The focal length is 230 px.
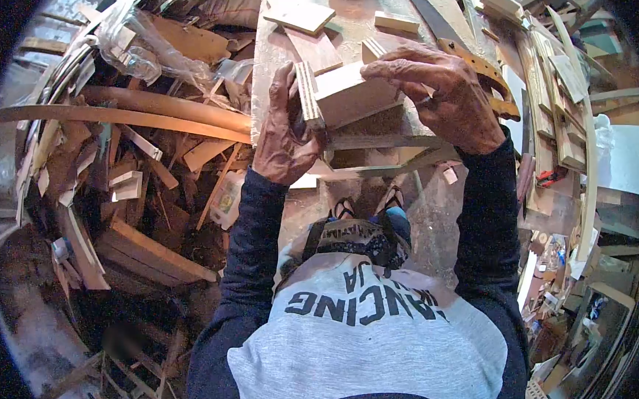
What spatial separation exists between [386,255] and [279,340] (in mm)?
264

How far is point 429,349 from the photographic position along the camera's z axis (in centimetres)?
15.4

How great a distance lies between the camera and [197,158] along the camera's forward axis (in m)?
1.161

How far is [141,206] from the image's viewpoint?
119.9cm

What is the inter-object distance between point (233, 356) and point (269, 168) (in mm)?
208

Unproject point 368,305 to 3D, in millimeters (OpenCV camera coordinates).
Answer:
(54, 119, 229)

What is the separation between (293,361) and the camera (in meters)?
0.155

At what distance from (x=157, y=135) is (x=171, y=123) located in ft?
0.345

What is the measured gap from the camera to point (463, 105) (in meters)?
0.145

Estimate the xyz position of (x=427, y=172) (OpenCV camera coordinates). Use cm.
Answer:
(61.3, -15.9, 118.4)

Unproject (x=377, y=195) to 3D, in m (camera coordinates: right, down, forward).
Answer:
(0.324, -0.025, 1.238)

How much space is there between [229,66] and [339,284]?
111.8cm

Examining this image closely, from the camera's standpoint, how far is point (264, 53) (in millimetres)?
314

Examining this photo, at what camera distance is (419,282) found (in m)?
0.318

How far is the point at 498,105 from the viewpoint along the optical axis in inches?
9.32

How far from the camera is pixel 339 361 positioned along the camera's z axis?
15.3cm
